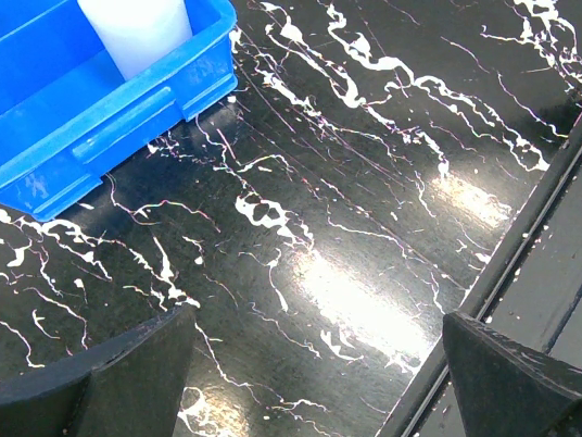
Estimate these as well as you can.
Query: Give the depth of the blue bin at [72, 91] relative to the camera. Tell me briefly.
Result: Depth: 0.331 m.
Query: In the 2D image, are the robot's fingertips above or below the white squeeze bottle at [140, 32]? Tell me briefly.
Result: The robot's fingertips appear below the white squeeze bottle at [140, 32] in the 2D image.
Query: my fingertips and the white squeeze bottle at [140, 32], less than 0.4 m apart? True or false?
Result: true
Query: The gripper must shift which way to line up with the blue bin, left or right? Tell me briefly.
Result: Confirmed: left.
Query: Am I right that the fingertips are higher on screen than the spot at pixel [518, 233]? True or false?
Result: False.
